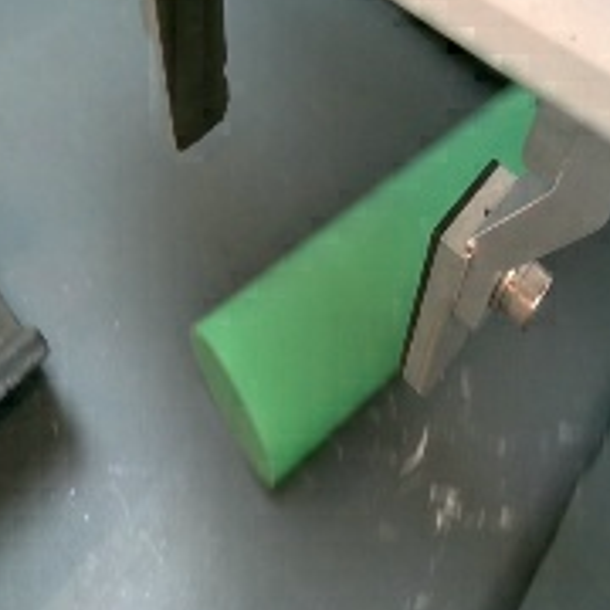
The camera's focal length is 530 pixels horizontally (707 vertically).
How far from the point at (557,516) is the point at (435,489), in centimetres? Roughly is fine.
My estimate is 4 centimetres.

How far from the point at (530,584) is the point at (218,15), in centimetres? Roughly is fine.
My estimate is 15 centimetres.

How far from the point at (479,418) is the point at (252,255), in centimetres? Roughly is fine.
My estimate is 9 centimetres.

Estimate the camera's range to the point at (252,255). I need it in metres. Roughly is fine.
0.19 metres, roughly.

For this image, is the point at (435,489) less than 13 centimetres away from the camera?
No.

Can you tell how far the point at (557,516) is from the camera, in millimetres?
Close to 167 millimetres.

